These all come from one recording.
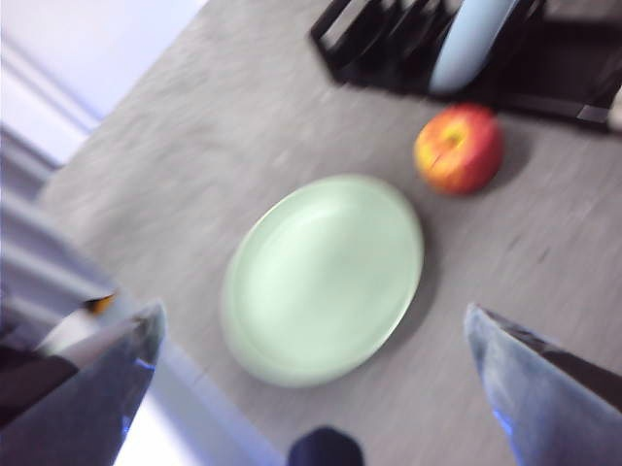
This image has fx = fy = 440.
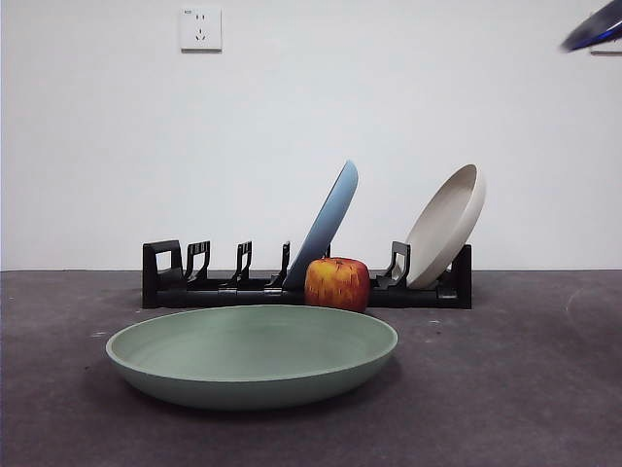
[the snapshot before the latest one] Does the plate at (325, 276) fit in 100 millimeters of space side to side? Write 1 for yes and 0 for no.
0
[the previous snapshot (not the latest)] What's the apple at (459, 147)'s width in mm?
Width-wise, the apple at (459, 147) comes in at 73 millimeters.
